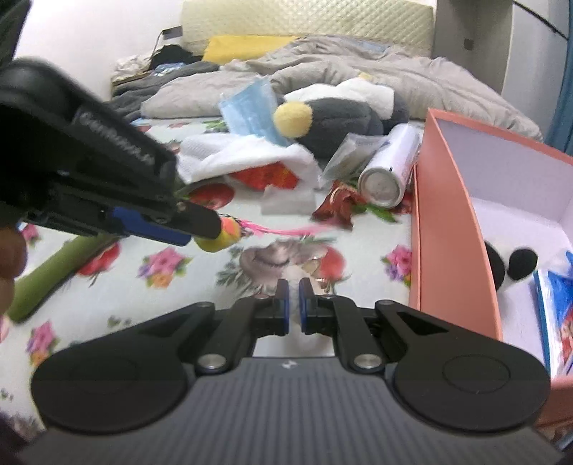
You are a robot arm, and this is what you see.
What's the straight distance from the point at (263, 308) over to the point at (478, 72)?
A: 4112mm
B: 2293mm
C: 713mm
D: 1279mm
B
What's the straight distance from the black-and-white plush at (515, 264) over to the point at (192, 60)?
A: 3469mm
B: 1960mm
B
What's the straight distance from the point at (280, 26) over to the pink box at (447, 215)?
A: 19715mm
B: 1883mm
C: 9012mm
D: 4120mm
B
What's the straight distance from the point at (288, 72) over to the point at (291, 425)?
A: 898mm
B: 641mm
B
What distance is the pink box at (447, 215) from the camera at?
A: 265mm
B: 162mm
B
Please tell me the depth of the black-and-white plush at (515, 264) as seen from the camera.
A: 344mm
B: 240mm
C: 168mm
C
camera to the point at (288, 72) distance pls
A: 346mm
B: 550mm
B
How far does the point at (192, 60) lie from the point of view of this shot?
A: 3021mm
B: 736mm
C: 1492mm
C
